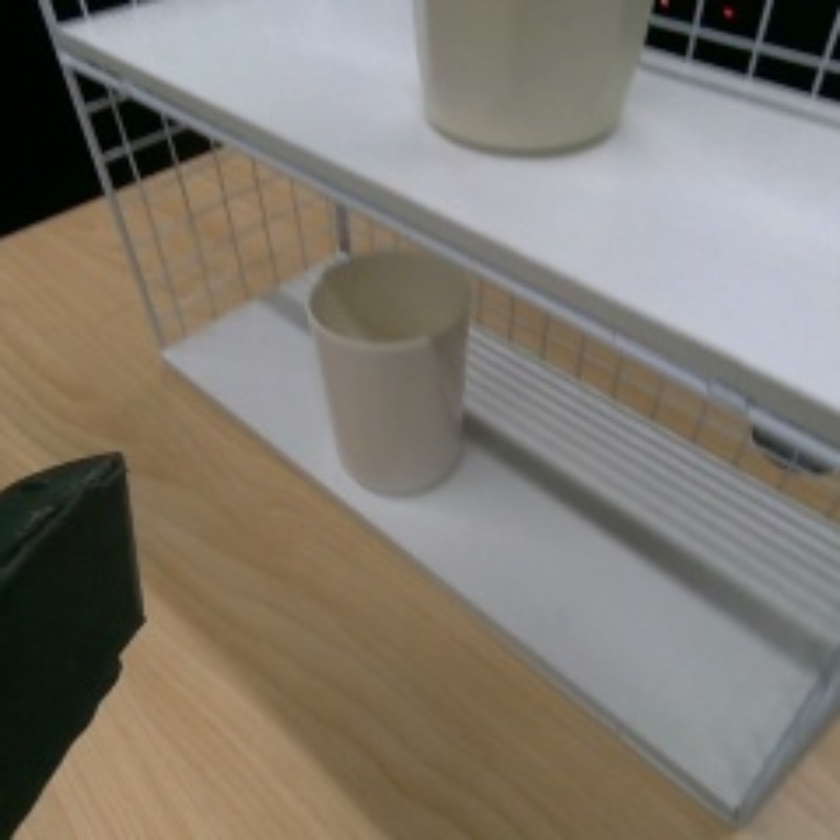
Query: How wide does the hand have to open to take the open beige cup seen at 393,369? Measure in millimetres.
Result: About 65 millimeters.
Query: longest dimension the open beige cup seen at 393,369
Measure in millimetres.
Result: About 119 millimeters.
Query: What's the camera's distance to the open beige cup seen at 393,369? Measure in millimetres.
Result: About 318 millimeters.
